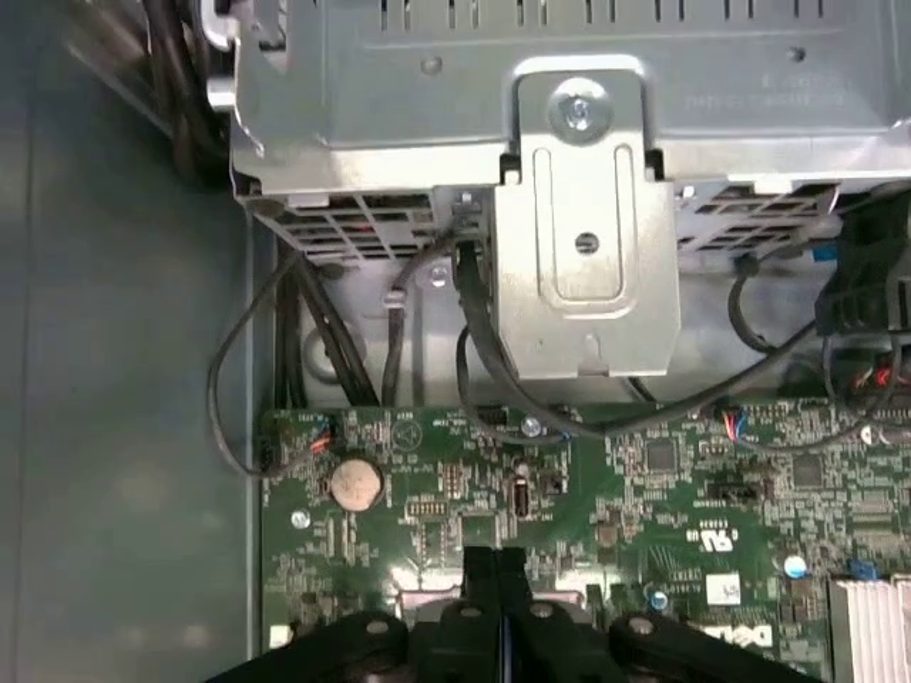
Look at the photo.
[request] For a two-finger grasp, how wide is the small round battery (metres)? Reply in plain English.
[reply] I'd say 0.021 m.
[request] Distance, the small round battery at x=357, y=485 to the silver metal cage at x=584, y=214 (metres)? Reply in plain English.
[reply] Around 0.136 m.
